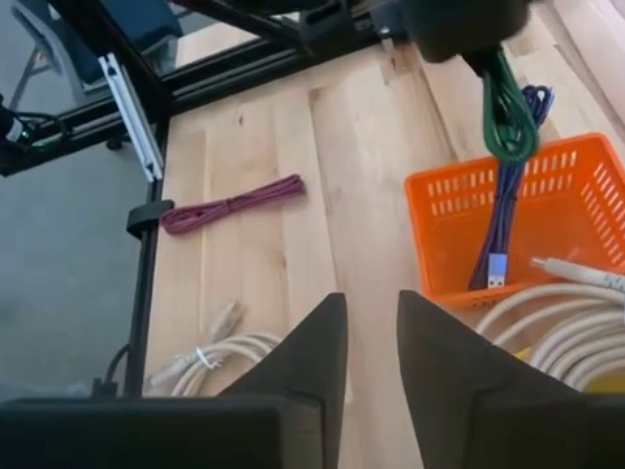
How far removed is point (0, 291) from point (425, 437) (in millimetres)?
2233

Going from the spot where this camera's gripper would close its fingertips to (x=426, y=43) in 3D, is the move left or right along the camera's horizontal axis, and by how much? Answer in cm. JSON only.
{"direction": "right", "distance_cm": 3.2}

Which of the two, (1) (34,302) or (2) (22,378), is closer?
(2) (22,378)

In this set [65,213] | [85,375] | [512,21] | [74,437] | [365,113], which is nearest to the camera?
[74,437]

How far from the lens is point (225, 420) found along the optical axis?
0.035 meters

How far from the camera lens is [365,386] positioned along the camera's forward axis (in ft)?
1.075

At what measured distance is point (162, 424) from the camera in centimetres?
3.5

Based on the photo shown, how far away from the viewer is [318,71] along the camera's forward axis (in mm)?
541

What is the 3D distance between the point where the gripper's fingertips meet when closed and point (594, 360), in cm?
18.9

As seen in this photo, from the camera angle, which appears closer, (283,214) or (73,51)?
(283,214)

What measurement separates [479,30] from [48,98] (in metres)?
3.019

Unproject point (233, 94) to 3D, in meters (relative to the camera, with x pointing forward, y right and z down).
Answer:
(0.572, -0.104, -0.187)

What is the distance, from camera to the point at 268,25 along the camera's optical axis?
498mm

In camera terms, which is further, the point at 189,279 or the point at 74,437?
the point at 189,279

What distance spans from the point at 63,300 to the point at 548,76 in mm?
1821

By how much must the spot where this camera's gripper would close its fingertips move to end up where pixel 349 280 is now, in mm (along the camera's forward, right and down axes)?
(269, 18, 22)

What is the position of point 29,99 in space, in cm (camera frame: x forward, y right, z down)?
(266.5, -173.1, -82.7)

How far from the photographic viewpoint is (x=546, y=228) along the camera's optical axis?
33.7 cm

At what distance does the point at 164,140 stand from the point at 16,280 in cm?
170.0

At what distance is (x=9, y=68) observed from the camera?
2.993m

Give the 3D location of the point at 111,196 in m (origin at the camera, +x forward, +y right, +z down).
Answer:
(1.925, -0.893, -0.171)

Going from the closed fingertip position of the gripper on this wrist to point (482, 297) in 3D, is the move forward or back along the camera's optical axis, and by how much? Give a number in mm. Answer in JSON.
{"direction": "forward", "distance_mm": 174}

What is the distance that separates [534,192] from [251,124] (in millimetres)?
335

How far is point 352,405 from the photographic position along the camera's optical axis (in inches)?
12.75

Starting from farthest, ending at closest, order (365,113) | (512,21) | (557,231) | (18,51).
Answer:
(18,51)
(365,113)
(557,231)
(512,21)

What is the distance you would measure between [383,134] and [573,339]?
0.935 feet

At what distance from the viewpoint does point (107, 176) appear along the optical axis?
6.589 feet
